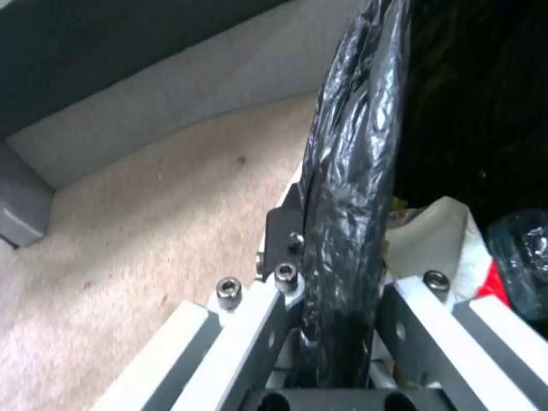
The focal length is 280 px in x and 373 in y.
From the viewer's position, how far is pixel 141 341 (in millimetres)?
404

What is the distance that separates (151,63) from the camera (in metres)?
0.455

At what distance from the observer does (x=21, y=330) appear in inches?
18.53

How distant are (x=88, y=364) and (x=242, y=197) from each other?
30.3 centimetres

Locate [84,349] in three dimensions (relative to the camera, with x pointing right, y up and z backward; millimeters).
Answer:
(-290, -166, -422)

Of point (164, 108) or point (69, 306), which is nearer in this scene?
point (69, 306)

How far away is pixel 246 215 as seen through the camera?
0.473m

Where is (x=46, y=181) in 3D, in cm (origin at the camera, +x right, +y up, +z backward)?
(-51.6, 4.3, -62.6)

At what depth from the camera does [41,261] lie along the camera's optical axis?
546 millimetres

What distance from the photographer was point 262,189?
49.4cm

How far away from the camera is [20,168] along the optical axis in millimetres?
568

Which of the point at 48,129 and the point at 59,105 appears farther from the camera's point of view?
the point at 48,129

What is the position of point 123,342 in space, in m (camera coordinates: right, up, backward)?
(-0.224, -0.153, -0.412)

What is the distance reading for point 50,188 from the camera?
637 millimetres

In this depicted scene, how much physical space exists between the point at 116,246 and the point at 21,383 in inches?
7.83

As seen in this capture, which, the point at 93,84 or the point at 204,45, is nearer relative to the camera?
the point at 93,84

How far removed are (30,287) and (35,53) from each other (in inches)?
12.98

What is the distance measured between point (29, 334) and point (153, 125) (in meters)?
0.372

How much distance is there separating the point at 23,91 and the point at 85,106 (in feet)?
0.468

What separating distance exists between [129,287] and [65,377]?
0.412 ft

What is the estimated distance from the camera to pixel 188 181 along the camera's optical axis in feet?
1.848
